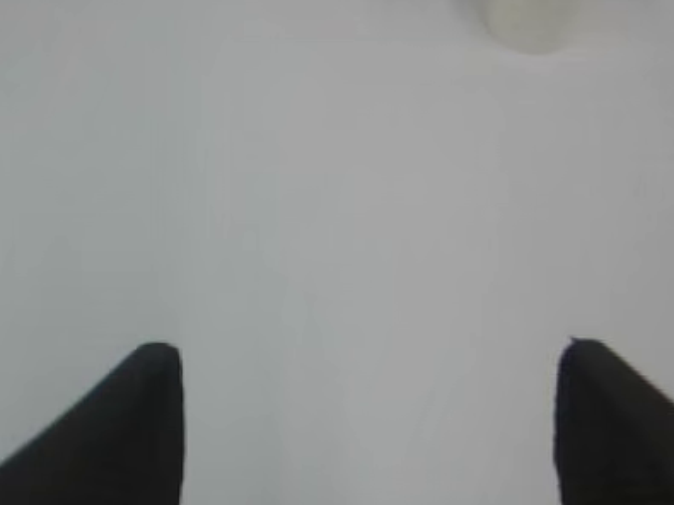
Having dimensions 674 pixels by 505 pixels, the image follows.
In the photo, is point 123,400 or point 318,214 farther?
point 318,214

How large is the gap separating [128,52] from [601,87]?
268 mm

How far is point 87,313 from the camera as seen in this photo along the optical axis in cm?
37.7

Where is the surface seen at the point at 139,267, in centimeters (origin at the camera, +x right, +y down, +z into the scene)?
(-9.1, 0.6, 39.1)

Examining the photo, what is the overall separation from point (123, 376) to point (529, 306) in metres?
0.307

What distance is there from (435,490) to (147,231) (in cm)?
17.7

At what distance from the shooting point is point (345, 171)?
16.85 inches

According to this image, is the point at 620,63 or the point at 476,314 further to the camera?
the point at 620,63

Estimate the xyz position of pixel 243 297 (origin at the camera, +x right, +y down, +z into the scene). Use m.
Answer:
(-0.043, 0.020, 0.385)

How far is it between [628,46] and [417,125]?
147 millimetres

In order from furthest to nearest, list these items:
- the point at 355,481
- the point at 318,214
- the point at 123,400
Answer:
the point at 318,214 → the point at 355,481 → the point at 123,400

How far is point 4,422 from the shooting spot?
13.75 inches

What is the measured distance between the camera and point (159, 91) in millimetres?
451

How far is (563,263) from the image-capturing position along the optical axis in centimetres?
40.4

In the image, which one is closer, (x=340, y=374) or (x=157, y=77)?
(x=340, y=374)

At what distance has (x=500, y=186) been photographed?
1.403 feet

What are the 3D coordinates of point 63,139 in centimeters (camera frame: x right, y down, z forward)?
(-14.0, -5.8, 43.0)

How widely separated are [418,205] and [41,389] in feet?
0.627

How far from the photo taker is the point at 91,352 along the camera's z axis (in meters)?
0.367

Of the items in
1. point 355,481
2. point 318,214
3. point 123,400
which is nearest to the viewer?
point 123,400

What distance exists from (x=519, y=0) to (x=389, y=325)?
210 mm

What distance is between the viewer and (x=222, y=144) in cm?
43.4

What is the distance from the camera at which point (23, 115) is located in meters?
0.437
